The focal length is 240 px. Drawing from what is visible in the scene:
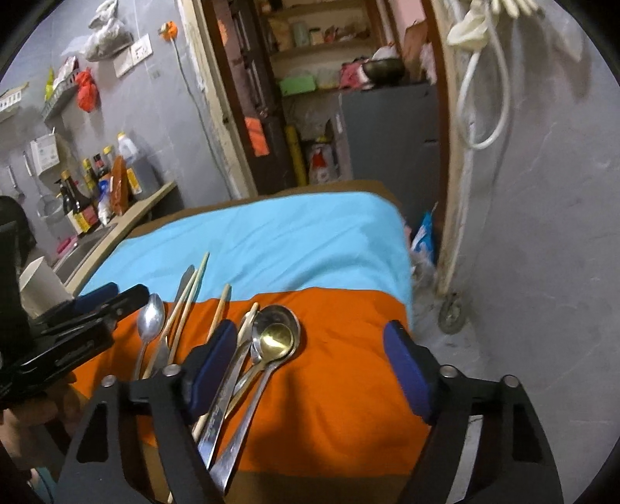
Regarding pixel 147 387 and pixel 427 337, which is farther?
pixel 427 337

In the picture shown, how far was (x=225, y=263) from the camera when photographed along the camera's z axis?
10.16 inches

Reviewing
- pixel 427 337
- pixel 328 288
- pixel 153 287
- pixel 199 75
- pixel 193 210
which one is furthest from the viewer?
pixel 427 337

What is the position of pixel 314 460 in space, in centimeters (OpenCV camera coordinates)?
(0.4, 12.1, 10.5)

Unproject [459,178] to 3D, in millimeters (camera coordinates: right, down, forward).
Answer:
(487, -259, 619)

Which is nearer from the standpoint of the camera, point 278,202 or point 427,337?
point 278,202

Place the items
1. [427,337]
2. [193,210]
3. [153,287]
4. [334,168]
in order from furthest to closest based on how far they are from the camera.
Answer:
[334,168], [427,337], [193,210], [153,287]

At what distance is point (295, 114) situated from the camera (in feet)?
5.240

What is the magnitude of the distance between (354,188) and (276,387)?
254 mm

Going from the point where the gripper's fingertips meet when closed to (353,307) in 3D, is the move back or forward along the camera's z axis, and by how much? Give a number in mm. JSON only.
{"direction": "forward", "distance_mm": 63}

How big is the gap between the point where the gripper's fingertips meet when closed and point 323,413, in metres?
0.063

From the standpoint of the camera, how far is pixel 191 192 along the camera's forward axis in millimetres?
726

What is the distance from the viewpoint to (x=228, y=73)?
0.555 meters

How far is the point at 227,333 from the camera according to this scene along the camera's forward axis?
0.098 metres

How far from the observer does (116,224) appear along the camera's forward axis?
0.534 metres

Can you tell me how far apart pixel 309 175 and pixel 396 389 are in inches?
66.18

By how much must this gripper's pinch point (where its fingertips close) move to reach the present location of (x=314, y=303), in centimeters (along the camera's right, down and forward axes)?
(0.5, 0.1, 7.2)

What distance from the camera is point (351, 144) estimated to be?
0.914 m

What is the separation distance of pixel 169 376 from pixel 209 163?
0.733 meters

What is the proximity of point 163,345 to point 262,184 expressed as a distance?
2.422ft

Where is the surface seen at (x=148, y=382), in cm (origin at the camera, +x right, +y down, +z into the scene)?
(-5.6, 4.4, 6.2)

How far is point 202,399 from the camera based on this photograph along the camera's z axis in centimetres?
6.7

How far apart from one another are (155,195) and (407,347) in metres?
0.780

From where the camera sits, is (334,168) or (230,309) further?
(334,168)

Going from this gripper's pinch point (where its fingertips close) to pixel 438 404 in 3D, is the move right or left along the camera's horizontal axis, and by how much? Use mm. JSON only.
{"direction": "right", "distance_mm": 41}

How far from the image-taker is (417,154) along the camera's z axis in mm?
921

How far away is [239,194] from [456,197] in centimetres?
72.8
